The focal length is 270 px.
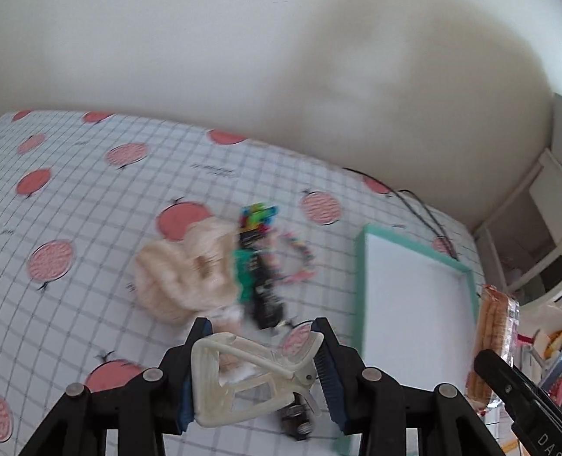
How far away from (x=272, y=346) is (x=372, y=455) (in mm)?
218

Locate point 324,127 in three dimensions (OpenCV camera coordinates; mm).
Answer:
(89, -202, 506)

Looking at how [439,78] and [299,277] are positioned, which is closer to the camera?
[299,277]

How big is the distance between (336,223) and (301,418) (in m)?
0.270

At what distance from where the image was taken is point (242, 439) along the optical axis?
0.181 metres

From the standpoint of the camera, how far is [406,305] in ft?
1.056

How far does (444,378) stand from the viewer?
265 millimetres

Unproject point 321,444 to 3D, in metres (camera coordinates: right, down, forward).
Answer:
(0.044, 0.205, 0.193)

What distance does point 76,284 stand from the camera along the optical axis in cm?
22.4

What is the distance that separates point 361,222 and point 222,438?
0.346 meters

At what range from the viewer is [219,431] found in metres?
0.181

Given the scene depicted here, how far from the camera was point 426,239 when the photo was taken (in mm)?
432

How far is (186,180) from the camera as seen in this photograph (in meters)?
0.362

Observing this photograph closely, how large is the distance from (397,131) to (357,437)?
512 mm

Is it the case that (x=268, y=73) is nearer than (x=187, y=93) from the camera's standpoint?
Yes

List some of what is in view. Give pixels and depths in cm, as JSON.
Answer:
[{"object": "tray", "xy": [360, 288], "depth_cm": 29.6}, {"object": "black toy car", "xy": [295, 423], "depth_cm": 17.9}]

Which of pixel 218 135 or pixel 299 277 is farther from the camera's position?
pixel 218 135

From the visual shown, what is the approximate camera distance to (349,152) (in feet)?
1.756
